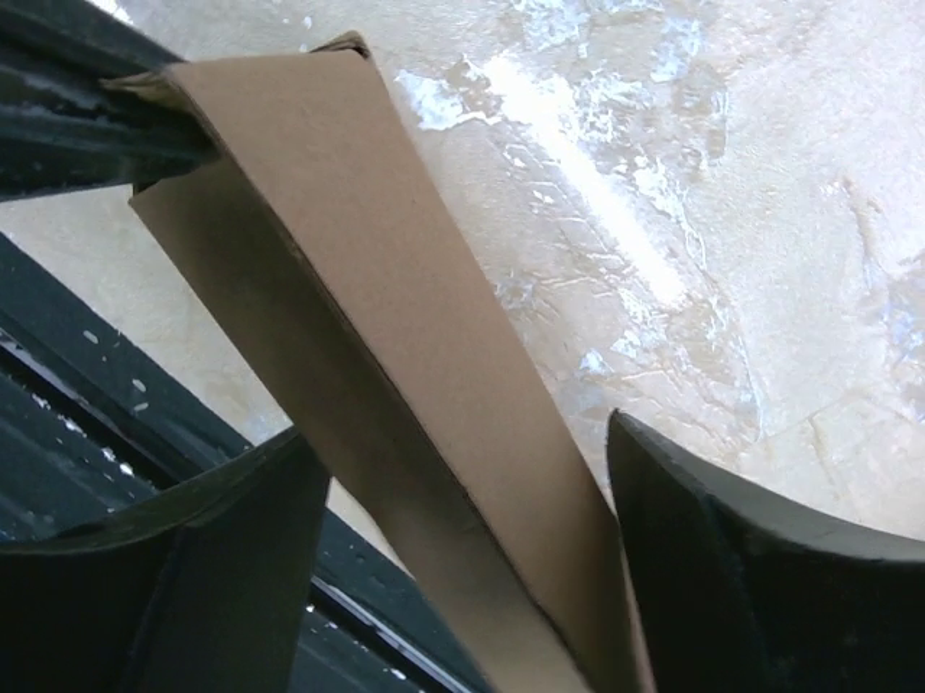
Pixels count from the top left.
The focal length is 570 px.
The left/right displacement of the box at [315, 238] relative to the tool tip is 2.0 centimeters left.
